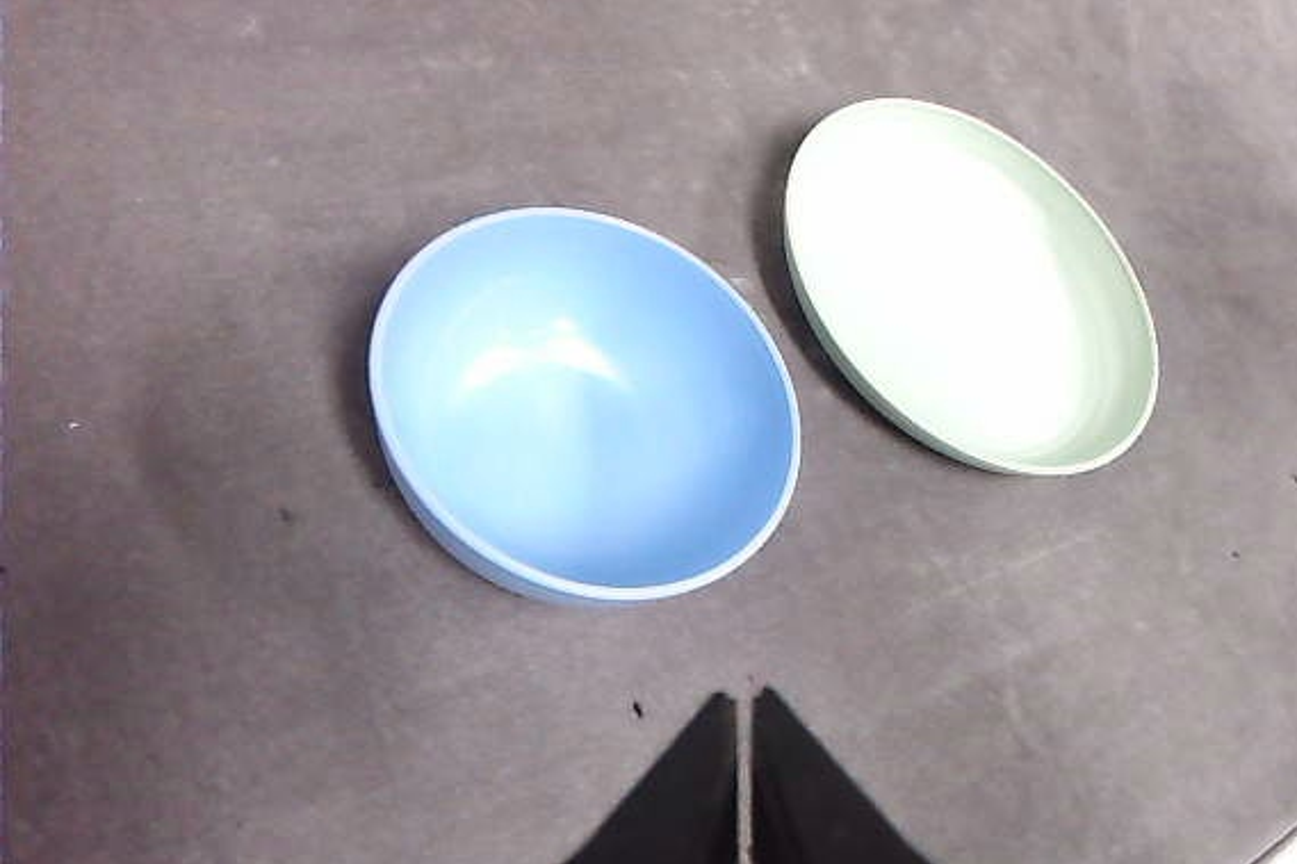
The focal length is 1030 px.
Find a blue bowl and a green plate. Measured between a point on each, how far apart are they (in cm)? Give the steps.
Blue bowl: pixel (586, 404), depth: about 36.8 cm
Green plate: pixel (972, 283), depth: about 50.1 cm
Difference in the image plane: about 17.9 cm
Depth difference = 50.1 - 36.8 = 13.3 cm
Straight-line distance = sqrt(difference in the image plane^2 + depth difference^2) = sqrt(17.9^2 + 13.3^2) = 22.3 cm
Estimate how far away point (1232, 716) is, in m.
0.451
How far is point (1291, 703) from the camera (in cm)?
47.1
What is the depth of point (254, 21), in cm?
39.0
